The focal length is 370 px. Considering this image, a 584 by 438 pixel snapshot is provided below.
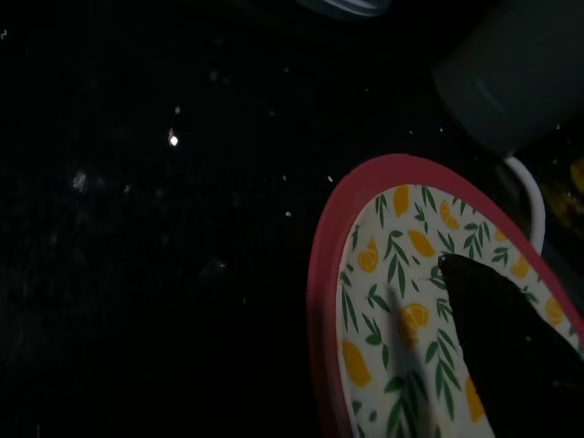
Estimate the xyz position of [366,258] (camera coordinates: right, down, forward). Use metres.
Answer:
(0.027, 0.015, 0.140)

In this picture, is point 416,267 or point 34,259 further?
point 416,267

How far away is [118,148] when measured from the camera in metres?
0.14

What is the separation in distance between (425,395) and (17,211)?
0.473 feet

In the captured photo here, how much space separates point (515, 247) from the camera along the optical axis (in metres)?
0.21

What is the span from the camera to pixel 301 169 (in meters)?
0.19

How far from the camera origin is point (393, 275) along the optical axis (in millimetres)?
148

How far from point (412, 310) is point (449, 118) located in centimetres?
26.2

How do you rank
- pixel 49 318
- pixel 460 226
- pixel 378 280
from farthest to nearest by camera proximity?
pixel 460 226 > pixel 378 280 > pixel 49 318

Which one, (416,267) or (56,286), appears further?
(416,267)

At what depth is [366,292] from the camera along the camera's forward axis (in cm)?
13.6

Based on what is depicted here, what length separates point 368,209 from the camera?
0.493ft

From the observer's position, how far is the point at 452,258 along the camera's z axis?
4.01 inches

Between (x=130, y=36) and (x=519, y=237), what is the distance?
0.759 ft

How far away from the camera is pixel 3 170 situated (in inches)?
4.40

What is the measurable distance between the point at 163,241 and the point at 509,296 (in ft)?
0.35

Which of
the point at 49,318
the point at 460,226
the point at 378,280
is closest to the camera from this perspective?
the point at 49,318

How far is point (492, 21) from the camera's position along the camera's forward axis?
331mm

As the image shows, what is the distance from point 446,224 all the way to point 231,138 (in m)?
0.12

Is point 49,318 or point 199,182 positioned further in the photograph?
point 199,182

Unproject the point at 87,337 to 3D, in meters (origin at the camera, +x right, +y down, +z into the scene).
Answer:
(-0.059, 0.034, 0.104)

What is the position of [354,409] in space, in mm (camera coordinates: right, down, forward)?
(19, 60, 116)

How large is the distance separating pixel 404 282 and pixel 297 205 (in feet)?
0.20
